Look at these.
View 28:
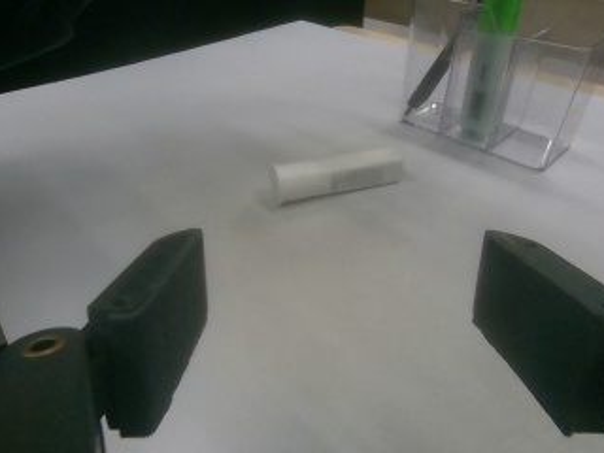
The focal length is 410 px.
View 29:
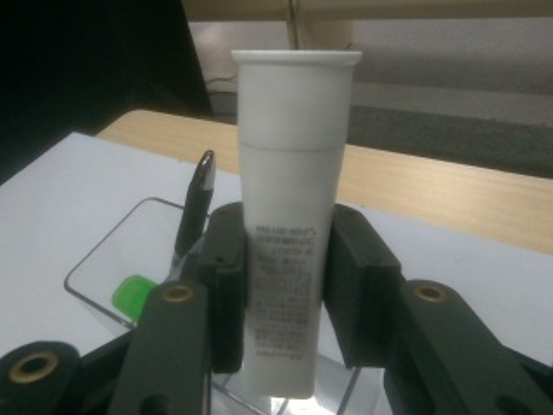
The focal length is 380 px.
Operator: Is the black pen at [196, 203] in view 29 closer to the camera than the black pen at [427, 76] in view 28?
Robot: yep
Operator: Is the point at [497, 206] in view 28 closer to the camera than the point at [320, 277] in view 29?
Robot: nope
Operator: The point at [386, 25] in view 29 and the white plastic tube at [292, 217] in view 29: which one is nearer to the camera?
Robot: the white plastic tube at [292, 217] in view 29
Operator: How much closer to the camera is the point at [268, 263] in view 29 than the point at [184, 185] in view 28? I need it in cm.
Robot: 21.0 cm
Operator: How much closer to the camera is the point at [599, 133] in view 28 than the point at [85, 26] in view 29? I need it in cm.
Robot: 63.5 cm
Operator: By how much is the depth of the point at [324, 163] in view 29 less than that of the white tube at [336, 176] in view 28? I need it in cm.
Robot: 19.2 cm
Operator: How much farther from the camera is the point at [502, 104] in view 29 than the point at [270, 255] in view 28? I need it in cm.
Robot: 125.1 cm
